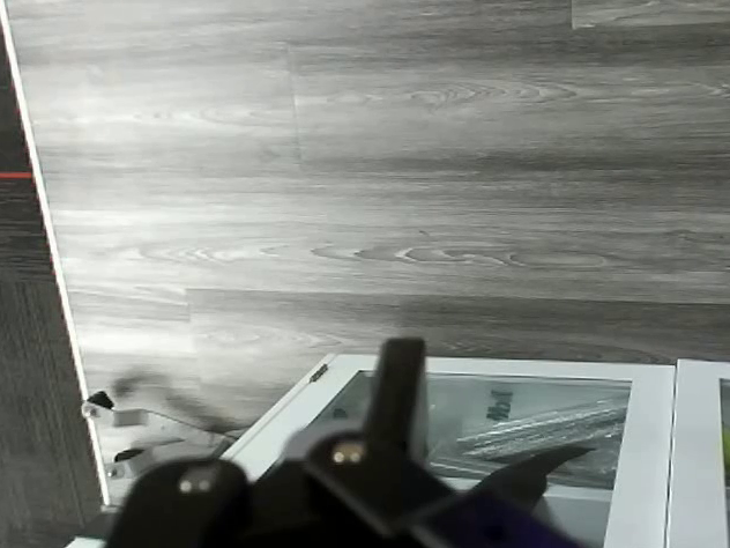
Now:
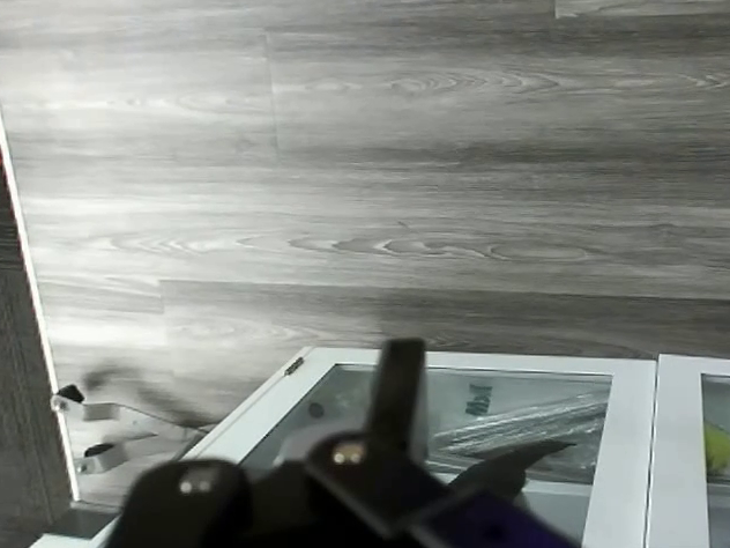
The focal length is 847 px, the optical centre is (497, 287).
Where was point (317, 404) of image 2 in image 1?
[341, 410]
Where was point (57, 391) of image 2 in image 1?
[87, 398]
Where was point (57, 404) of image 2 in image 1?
[87, 410]
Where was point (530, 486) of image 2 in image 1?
[552, 490]
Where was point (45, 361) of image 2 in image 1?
[76, 368]
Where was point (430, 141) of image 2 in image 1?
[449, 151]
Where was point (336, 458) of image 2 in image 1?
on the gripper
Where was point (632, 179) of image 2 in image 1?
[649, 186]
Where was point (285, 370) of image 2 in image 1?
[310, 377]
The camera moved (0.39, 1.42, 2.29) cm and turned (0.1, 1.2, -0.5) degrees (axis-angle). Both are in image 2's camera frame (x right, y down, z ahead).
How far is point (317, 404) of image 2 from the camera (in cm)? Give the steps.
In image 1: (341, 410)
Lens distortion: small
Corrected for the turn = (341, 410) rotated by (-0.1, -1.2, 0.5) degrees = (321, 411)
Disparity in y = 411 − 404 = 7 px, too small to triangulate
Depth ≈ 135.9 cm
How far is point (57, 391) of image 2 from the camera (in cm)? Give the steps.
In image 1: (87, 398)
Lens distortion: small
Corrected for the turn = (87, 398) rotated by (-0.1, -1.2, 0.5) degrees = (64, 397)
Disparity in x = 64 − 57 = 7 px, too small to triangulate
Depth ≈ 178.4 cm
